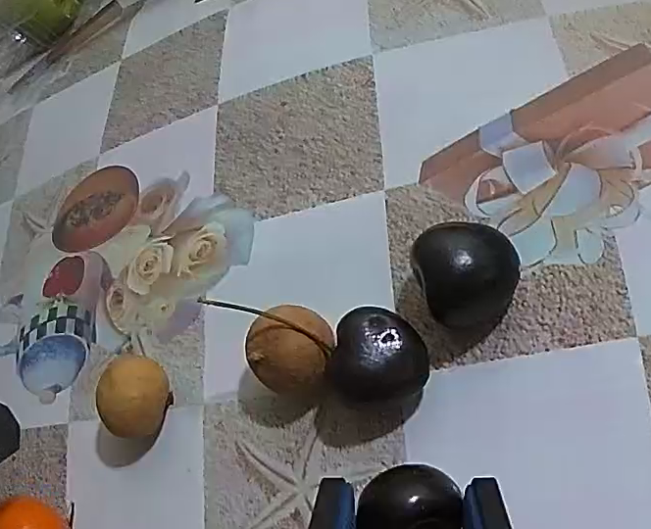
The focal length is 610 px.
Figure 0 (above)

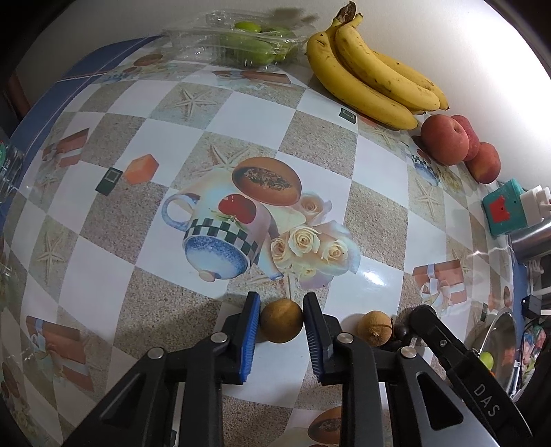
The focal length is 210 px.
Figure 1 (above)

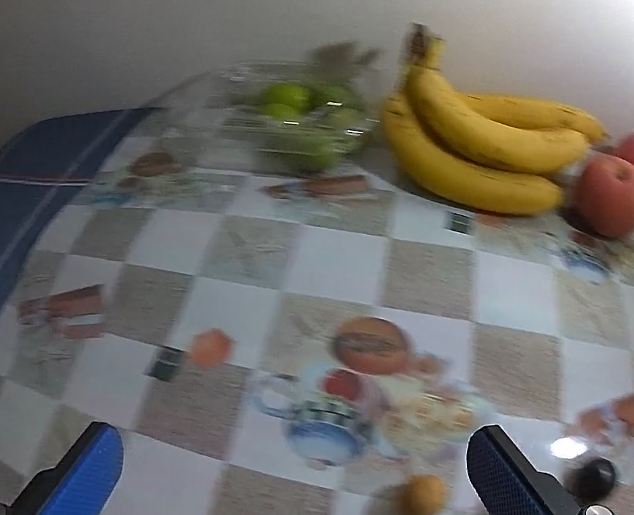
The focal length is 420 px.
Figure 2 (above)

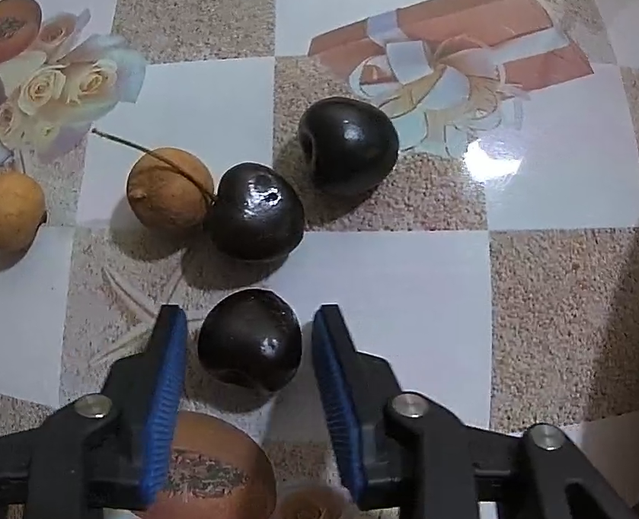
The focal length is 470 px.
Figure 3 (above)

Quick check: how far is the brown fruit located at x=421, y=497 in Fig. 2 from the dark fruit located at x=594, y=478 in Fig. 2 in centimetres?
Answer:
roughly 10.5 cm
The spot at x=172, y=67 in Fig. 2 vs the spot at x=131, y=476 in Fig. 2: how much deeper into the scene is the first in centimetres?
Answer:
Roughly 24.8 cm farther from the camera.
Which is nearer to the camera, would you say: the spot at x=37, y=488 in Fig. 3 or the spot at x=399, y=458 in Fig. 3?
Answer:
Going with the spot at x=37, y=488 in Fig. 3.
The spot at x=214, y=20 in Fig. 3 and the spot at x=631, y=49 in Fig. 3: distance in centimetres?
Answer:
My estimate is 16.7 cm.
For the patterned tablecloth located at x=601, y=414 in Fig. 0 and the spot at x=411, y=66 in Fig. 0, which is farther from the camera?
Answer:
The spot at x=411, y=66 in Fig. 0, it's more distant.
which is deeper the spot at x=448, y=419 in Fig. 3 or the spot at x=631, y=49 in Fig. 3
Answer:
The spot at x=631, y=49 in Fig. 3 is more distant.
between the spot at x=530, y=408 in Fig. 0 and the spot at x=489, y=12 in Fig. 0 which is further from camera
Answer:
The spot at x=489, y=12 in Fig. 0 is deeper.
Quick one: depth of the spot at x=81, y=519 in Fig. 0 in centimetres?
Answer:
It's roughly 19.1 cm from the lens.
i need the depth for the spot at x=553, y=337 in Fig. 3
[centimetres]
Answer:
13.0 cm or so.
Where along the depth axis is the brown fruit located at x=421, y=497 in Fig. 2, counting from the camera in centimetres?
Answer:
Roughly 17.5 cm from the viewpoint.
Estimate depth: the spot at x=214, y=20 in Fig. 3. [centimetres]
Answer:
15.1 cm from the camera.
